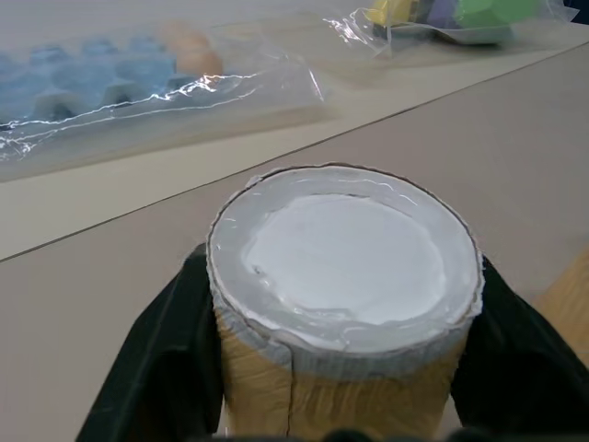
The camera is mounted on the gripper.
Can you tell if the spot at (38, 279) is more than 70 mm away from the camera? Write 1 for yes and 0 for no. 1
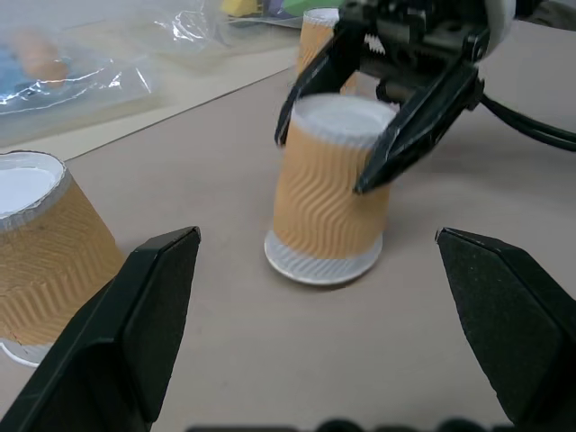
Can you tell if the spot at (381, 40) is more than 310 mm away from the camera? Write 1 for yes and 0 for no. 0
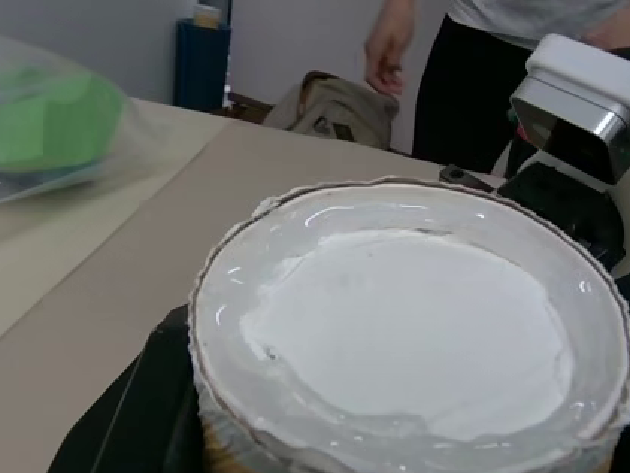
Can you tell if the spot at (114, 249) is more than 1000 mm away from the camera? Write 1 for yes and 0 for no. 0
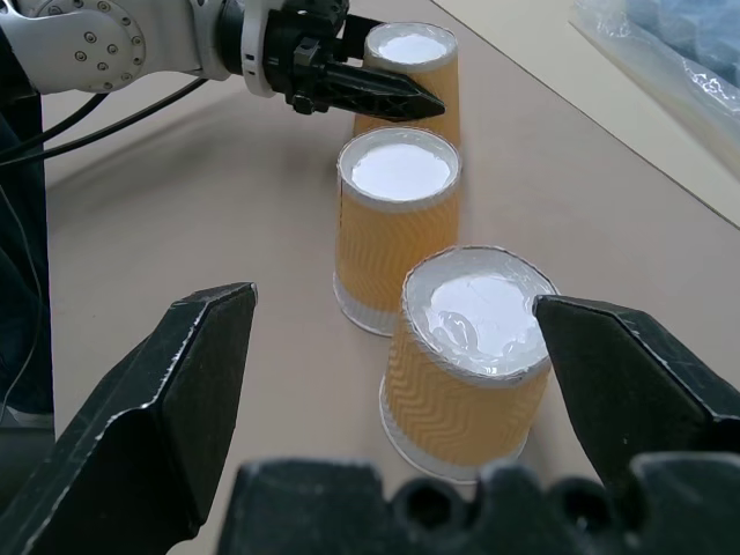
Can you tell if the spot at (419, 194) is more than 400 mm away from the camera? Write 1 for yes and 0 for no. 0
